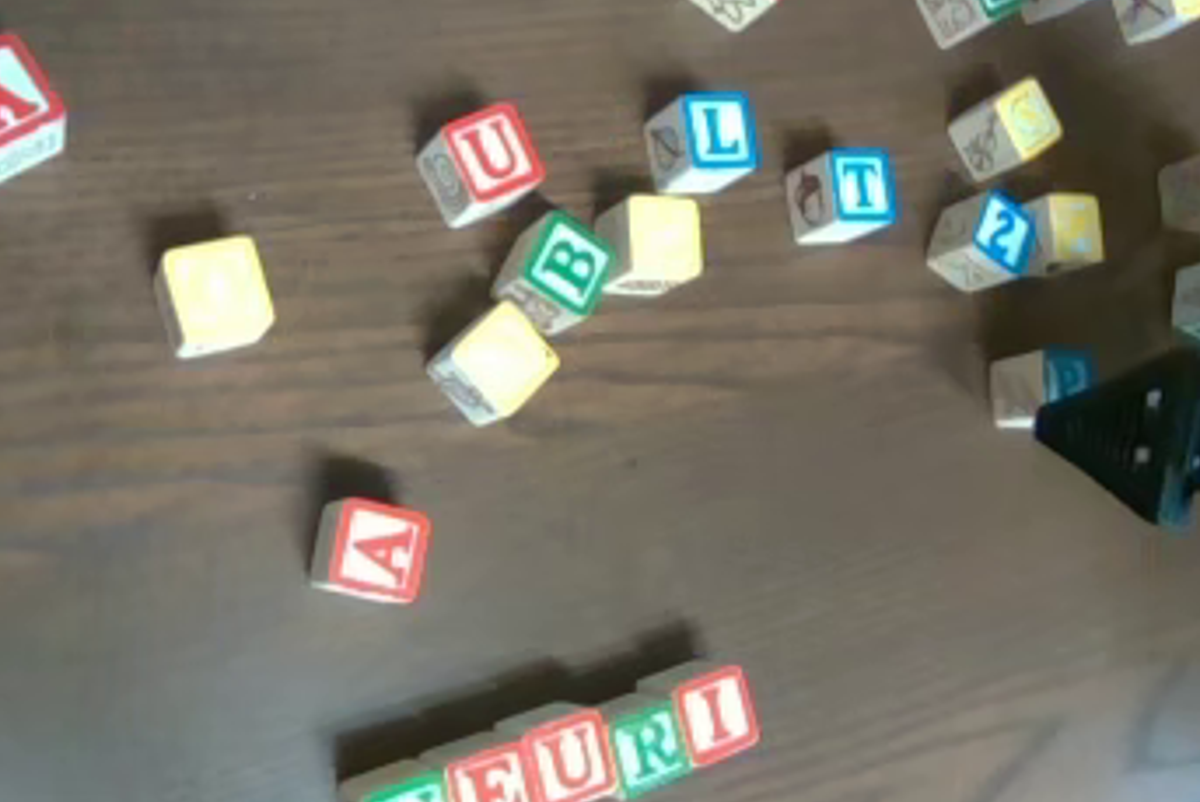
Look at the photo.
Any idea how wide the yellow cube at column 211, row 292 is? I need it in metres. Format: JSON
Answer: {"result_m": 0.033}
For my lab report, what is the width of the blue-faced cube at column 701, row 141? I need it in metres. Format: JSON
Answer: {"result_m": 0.042}
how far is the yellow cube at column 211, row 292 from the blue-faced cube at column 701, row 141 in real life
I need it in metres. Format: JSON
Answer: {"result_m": 0.197}
